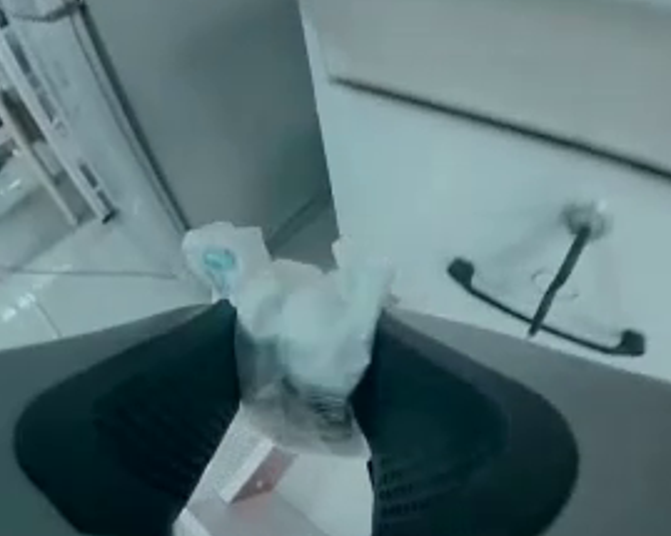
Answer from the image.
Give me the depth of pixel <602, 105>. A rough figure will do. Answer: 10 cm
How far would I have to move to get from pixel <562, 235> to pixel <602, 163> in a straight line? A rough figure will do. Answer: 4 cm
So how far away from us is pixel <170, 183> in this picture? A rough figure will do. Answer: 61 cm
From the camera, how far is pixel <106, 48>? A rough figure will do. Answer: 39 cm
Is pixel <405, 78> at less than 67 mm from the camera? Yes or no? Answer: no
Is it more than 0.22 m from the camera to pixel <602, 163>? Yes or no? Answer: no
